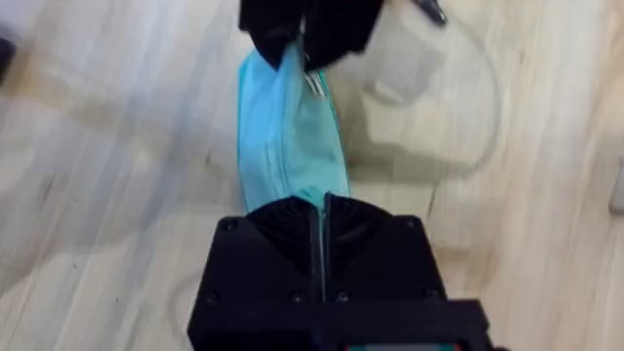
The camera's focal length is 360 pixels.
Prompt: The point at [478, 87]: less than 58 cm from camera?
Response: yes

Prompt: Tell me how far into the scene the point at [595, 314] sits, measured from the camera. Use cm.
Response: 33.4 cm

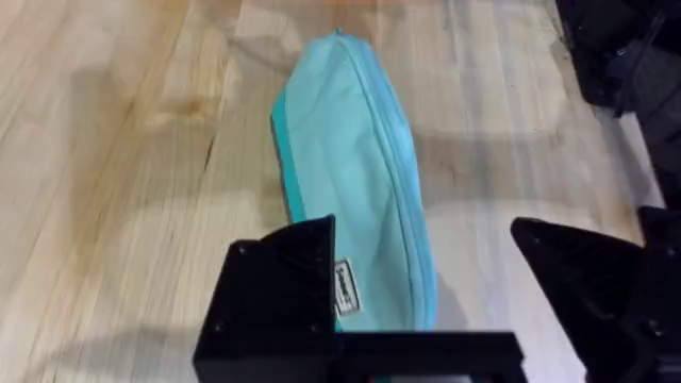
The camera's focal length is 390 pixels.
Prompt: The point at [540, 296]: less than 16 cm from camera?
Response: no

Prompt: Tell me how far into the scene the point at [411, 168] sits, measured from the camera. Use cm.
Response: 22.9 cm

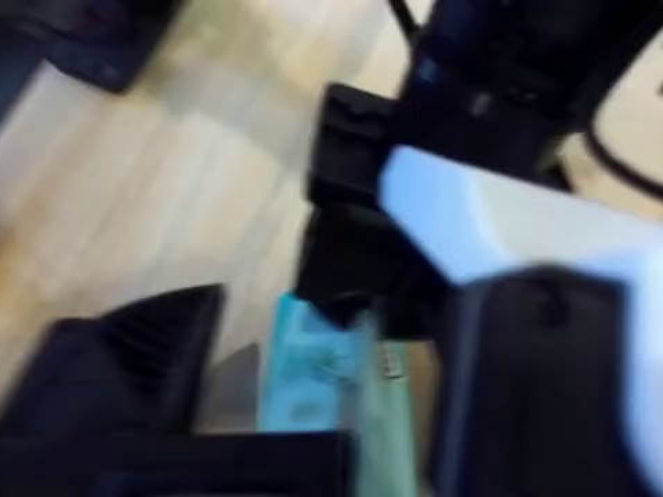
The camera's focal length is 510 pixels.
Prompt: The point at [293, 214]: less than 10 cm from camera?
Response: no

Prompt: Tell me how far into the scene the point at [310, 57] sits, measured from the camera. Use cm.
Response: 37.4 cm

